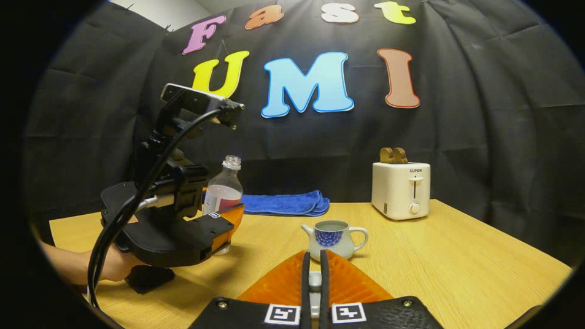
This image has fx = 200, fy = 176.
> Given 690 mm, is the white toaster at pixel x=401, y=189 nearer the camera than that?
yes
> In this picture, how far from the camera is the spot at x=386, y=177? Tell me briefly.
Around 490 mm.
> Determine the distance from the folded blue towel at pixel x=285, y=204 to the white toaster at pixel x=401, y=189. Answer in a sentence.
My estimate is 353 mm.
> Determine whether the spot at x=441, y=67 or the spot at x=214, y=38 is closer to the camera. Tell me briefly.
Should be the spot at x=441, y=67.
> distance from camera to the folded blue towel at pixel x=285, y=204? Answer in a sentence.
It's 613 mm away.
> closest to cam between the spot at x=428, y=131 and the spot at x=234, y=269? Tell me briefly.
Closer: the spot at x=234, y=269
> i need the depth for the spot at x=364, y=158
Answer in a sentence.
Its depth is about 677 mm.
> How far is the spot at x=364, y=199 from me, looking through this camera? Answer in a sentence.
It's roughly 680 mm from the lens.
